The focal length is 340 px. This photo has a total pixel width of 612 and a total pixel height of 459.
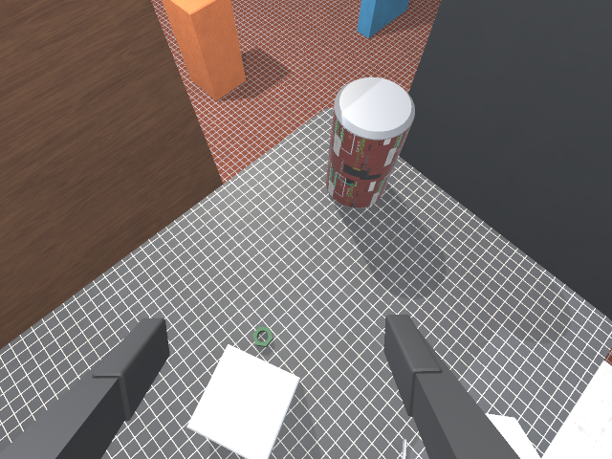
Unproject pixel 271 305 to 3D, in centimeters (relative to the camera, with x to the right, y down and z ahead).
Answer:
(-3.4, 7.3, 33.1)

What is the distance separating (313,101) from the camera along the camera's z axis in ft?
5.12

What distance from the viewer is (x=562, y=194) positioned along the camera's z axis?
53.4 centimetres

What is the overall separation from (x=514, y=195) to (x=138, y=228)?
2.654 feet

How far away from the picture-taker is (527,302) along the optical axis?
0.33m

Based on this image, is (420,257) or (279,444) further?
(420,257)

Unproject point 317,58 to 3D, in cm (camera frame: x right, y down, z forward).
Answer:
(5.8, -83.1, 167.5)

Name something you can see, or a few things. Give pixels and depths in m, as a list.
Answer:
- nut [258, 332]: 0.312 m
- can [366, 140]: 0.269 m
- cube [245, 404]: 0.242 m

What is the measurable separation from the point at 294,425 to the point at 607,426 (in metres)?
0.27

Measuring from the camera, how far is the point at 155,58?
0.58m

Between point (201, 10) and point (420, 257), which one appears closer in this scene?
point (420, 257)

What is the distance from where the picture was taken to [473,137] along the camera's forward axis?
58.0 cm

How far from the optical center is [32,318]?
0.77m

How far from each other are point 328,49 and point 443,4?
1.37 m

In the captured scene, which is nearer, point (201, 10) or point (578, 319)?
point (578, 319)

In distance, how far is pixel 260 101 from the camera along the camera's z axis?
1558 mm

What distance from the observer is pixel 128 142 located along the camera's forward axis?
65.2cm

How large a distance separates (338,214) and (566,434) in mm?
275
